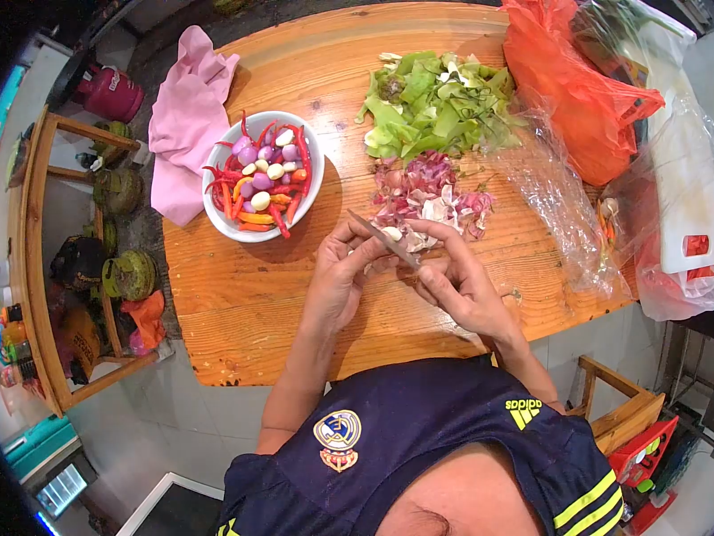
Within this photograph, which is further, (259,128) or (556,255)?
(556,255)

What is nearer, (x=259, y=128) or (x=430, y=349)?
(x=259, y=128)

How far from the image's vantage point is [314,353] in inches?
11.22

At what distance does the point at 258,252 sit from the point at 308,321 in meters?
0.140

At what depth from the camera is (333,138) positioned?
32.9 cm

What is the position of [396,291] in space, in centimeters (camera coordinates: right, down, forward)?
(4.9, 2.9, 34.1)

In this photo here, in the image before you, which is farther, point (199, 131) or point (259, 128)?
point (199, 131)

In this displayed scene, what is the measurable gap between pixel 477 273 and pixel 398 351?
0.520 feet

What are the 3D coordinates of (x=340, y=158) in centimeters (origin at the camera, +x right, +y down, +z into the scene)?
(-2.3, -13.9, 33.1)

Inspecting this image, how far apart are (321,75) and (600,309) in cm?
56.6

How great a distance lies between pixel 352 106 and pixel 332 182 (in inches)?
4.47

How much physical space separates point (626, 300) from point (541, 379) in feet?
0.811

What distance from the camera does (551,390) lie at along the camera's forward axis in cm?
27.8

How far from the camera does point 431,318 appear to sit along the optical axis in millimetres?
339

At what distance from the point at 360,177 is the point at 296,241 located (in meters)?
0.115

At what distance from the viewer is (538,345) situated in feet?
3.381

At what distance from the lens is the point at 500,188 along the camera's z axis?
0.315 m

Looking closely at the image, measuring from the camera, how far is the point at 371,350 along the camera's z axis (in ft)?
1.136

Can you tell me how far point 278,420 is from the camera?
0.309 m

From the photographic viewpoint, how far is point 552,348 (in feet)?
3.469

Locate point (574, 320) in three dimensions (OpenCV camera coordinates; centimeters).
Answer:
(33.1, 8.1, 31.7)
